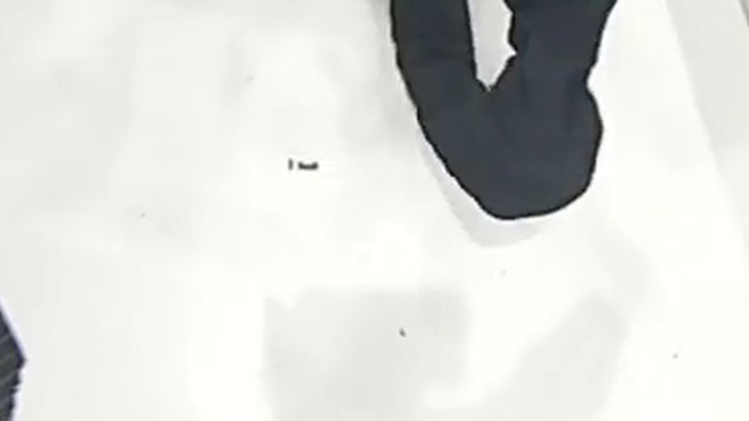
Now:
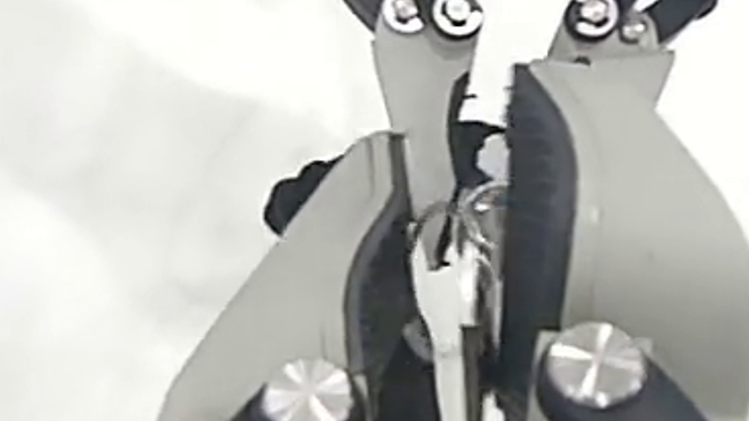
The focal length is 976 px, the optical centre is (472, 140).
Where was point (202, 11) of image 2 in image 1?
out of view
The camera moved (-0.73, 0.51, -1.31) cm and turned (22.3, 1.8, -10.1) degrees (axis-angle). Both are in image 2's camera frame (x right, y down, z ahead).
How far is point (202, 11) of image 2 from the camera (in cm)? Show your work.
Same point in image 1: out of view, so can't triangulate
Depth ≈ 49.9 cm
